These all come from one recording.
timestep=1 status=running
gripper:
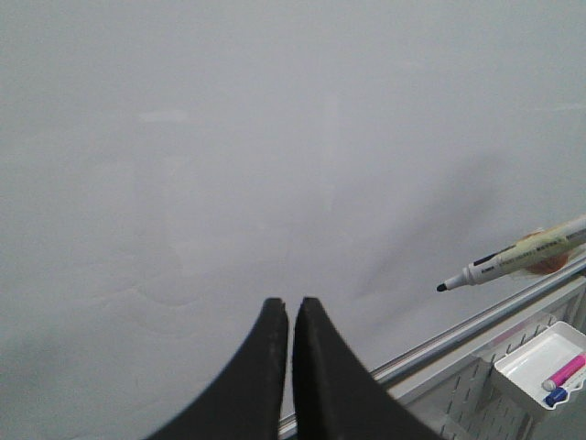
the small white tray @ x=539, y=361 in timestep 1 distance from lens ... 0.66 m.
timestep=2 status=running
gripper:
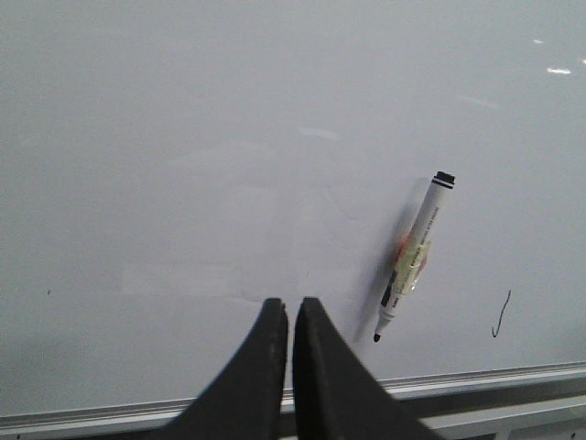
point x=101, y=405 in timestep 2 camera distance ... 0.29 m.
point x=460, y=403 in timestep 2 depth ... 0.42 m.
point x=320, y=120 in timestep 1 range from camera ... 0.26 m.
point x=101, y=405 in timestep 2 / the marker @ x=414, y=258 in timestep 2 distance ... 0.23 m.
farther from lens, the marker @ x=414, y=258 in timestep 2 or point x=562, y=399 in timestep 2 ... Point x=562, y=399 in timestep 2.
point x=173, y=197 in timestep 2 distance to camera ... 0.27 m.
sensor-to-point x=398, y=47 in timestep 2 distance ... 0.29 m.
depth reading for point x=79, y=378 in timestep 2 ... 0.28 m.
